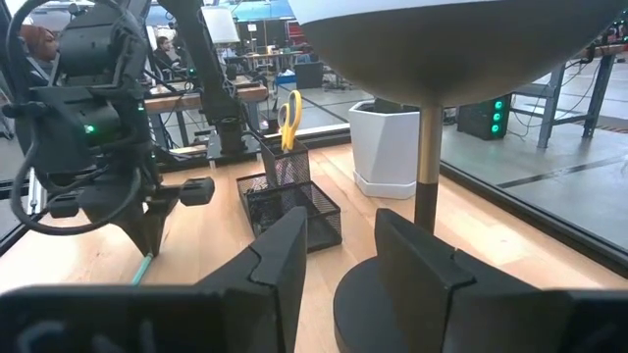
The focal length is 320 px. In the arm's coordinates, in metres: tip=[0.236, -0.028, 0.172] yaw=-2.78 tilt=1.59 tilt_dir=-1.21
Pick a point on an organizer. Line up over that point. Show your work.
Organizer: at (269, 201)
Where the gripper would land: below the picture
Error right in the picture ≈ -0.087 m
Error up in the picture ≈ 0.322 m
Picture right, in the arm's axes = (cos(yaw), sin(yaw)) = (cos(-2.78), sin(-2.78)) = (-0.935, -0.354)
Picture up, in the arm's axes = (-sin(yaw), cos(yaw)) = (0.354, -0.935)
Move = error right × picture right + error up × picture up = -0.087 × (-0.935, -0.354) + 0.322 × (0.354, -0.935) = (0.195, -0.270) m
New position = tip + move = (0.236, -0.028) + (0.195, -0.270) = (0.431, -0.298) m
Distance to move = √(0.195² + (-0.270)²) = 0.333 m
Already lined up (within 0.02 m)? 0.333 ≥ 0.02, so no
